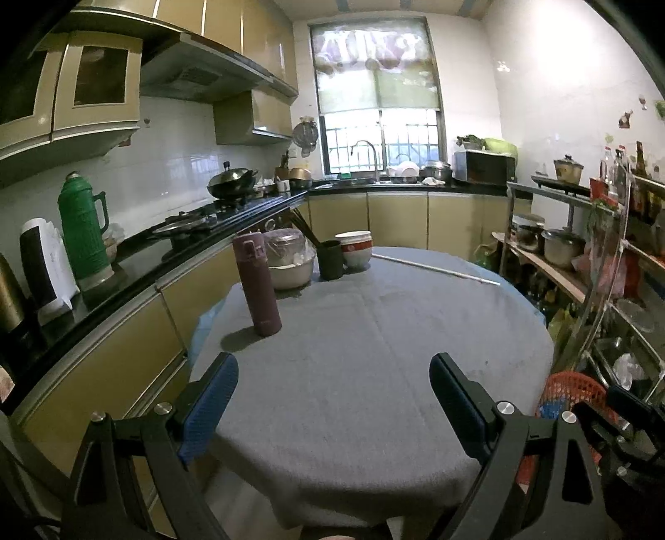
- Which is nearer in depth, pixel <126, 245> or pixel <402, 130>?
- Pixel <126, 245>.
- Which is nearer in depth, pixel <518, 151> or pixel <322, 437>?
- Pixel <322, 437>.
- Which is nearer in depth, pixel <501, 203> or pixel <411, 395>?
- Pixel <411, 395>.
